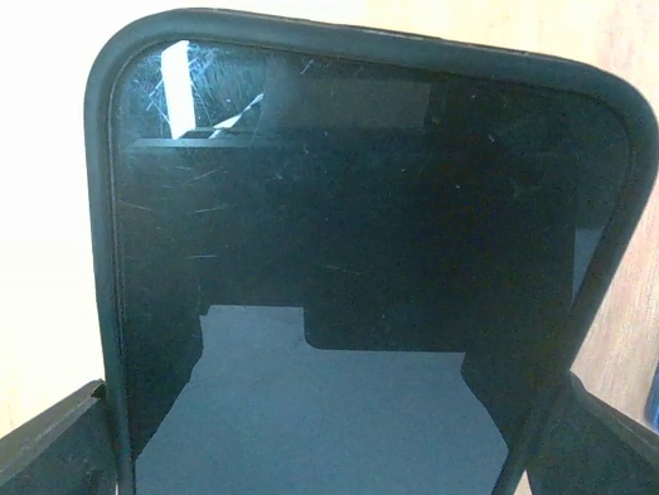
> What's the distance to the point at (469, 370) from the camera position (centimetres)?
8.3 centimetres
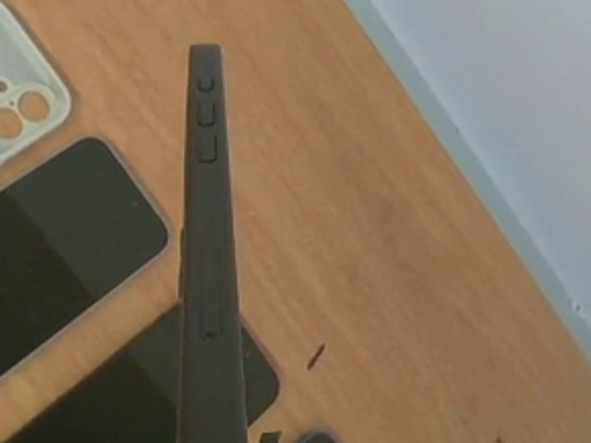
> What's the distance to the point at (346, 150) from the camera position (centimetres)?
49.2 centimetres
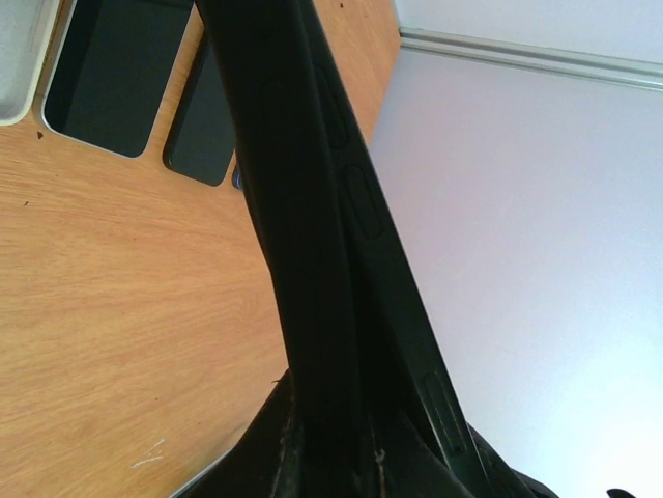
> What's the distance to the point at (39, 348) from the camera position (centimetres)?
24.9 centimetres
